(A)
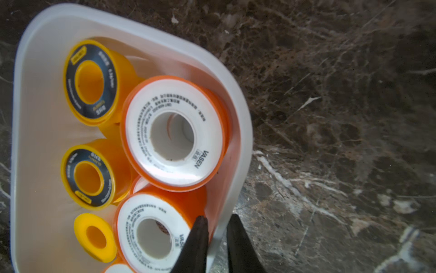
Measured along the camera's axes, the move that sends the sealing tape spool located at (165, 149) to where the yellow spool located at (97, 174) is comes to 6.9 centimeters left, 2.3 centimeters down and 2.7 centimeters forward.
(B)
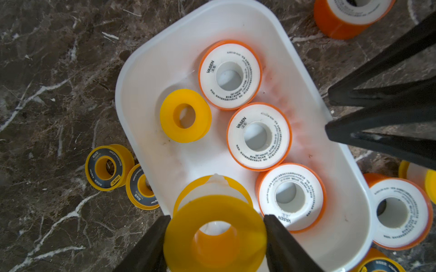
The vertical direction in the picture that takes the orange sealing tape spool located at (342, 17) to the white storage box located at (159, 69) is down.
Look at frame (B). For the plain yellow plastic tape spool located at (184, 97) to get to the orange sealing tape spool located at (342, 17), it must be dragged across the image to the right.
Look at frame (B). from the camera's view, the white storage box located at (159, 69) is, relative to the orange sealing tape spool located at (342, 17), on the left.
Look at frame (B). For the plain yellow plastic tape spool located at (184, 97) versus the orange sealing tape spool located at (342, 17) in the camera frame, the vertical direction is down.
